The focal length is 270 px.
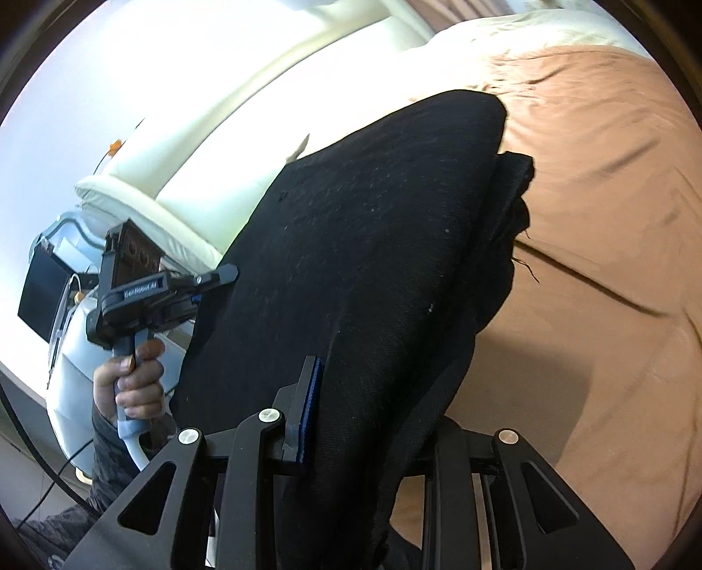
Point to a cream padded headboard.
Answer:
[210, 131]

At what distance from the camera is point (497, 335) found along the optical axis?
10.38 inches

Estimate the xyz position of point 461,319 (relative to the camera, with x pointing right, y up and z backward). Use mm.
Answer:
(34, -8, -77)

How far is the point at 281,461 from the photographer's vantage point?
6.4 cm

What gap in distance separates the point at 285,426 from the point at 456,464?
0.159 ft

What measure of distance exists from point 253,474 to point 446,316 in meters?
0.068

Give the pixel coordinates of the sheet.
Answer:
(592, 263)

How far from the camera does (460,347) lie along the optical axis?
0.249ft

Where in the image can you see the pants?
(373, 241)

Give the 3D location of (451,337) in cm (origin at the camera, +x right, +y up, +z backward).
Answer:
(3.1, -1.3, -7.7)

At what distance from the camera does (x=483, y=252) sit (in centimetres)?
7.4

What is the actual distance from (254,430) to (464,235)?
0.272 feet

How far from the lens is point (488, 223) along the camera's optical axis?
7.5 cm

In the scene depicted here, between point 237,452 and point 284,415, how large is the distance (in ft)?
0.067

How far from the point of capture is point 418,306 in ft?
0.236

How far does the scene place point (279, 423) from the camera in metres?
0.074

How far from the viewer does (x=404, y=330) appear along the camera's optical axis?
0.072m
